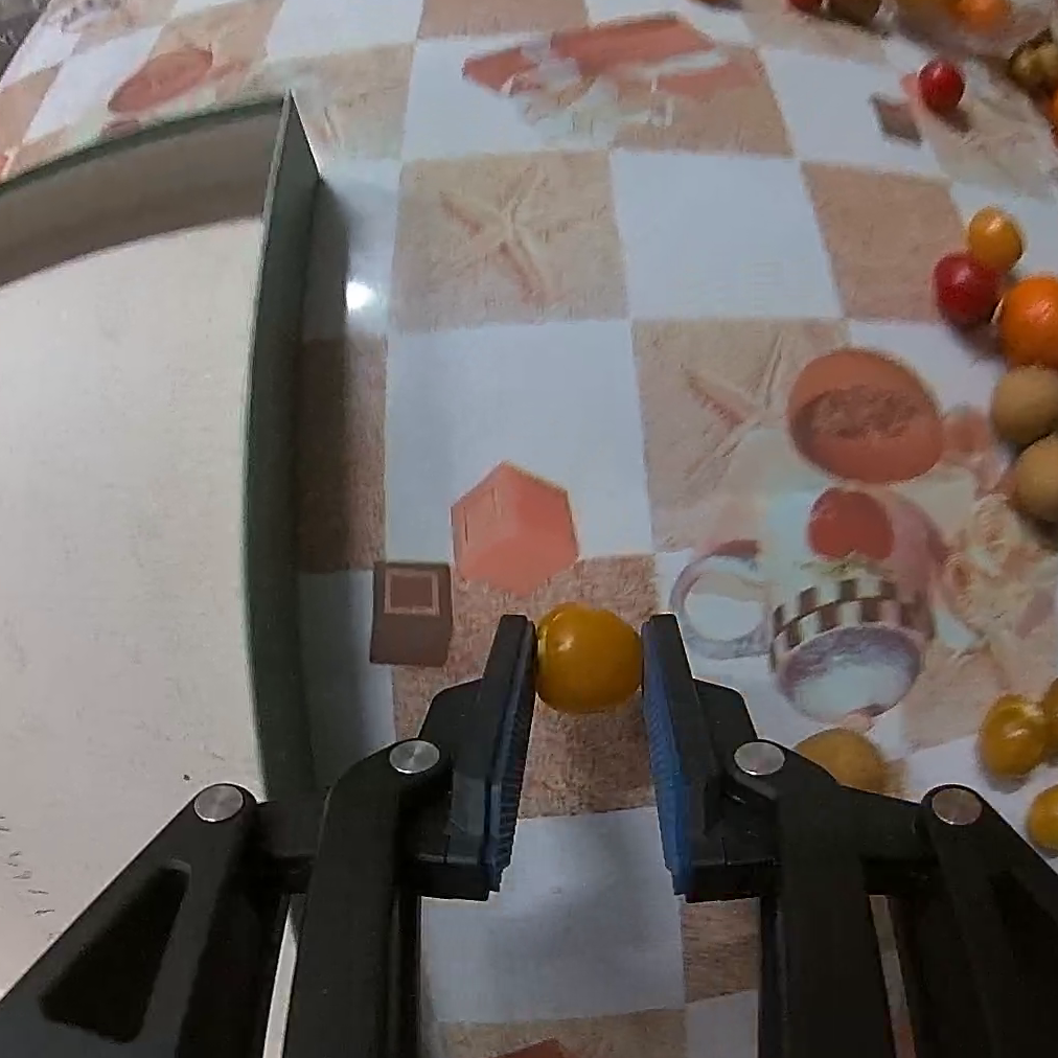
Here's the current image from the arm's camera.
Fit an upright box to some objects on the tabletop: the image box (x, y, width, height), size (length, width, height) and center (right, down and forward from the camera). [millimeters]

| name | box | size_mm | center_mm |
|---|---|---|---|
| red cherry tomato | [933, 253, 67, 74] | [22, 18, 18] | [133, -70, 159] |

